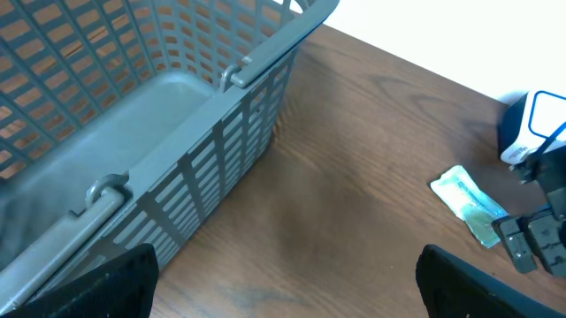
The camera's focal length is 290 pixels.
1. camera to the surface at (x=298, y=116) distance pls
20.5 in
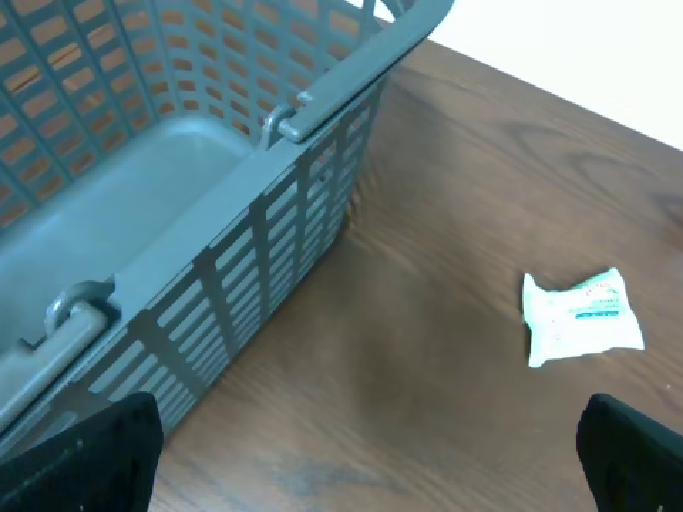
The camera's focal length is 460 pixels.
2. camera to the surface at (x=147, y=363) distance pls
8.9 in
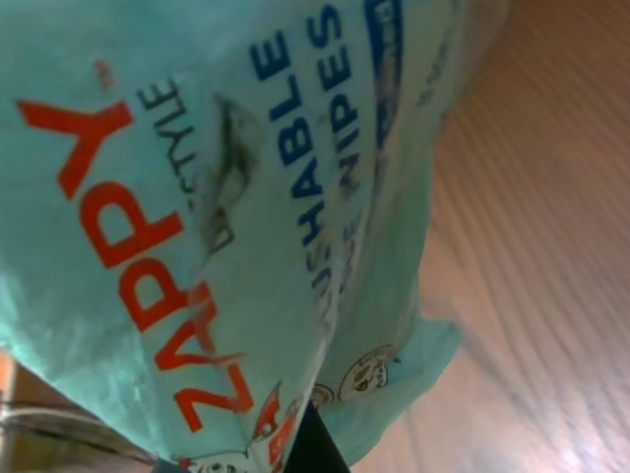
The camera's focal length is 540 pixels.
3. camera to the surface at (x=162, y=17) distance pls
2.3 in
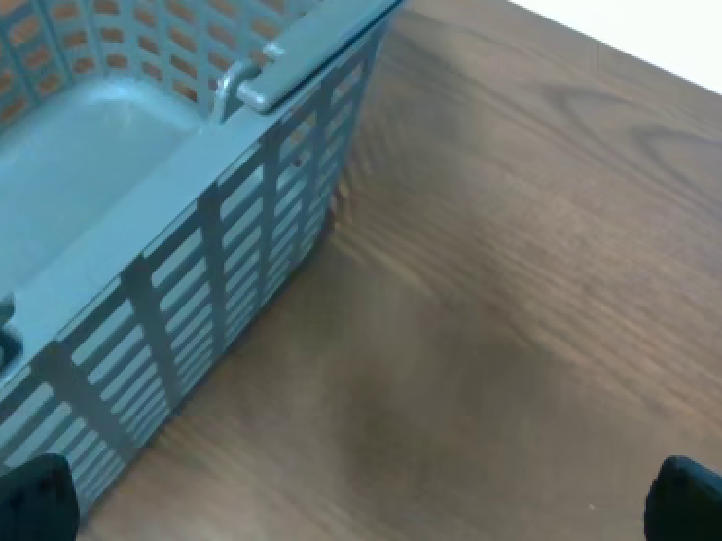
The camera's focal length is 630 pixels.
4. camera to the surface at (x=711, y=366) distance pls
18.4 in
